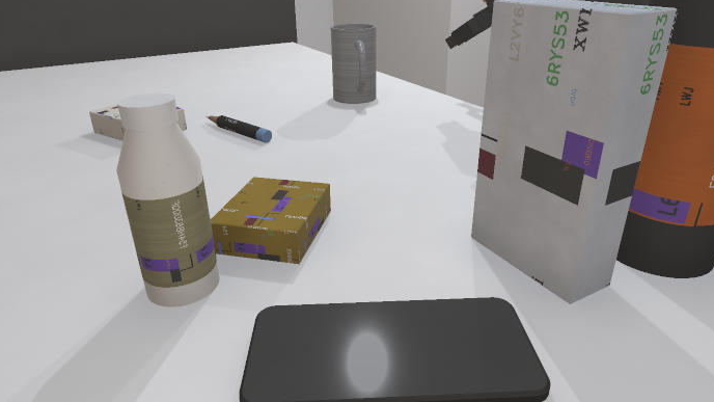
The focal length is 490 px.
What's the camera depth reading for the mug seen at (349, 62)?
68.6 cm

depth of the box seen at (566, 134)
27.6 cm

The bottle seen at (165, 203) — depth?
27.9 cm

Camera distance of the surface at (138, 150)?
26.9 cm

